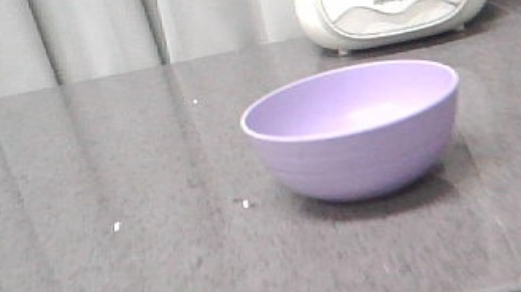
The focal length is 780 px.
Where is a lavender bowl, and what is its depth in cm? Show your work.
Pixel: (355, 132)
Opposite edges: (260, 153), (454, 112)
Span in the image = √((454 - 260)² + (153 - 112)²) = 198 px
Physical span ≈ 11.2 cm
Distance from the camera = focal length × physical span / span in the image = 780 × 11.2 / 198 = 44.1 cm
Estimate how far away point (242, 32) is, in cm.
96.4
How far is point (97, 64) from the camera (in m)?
0.976
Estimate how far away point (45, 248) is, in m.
0.508
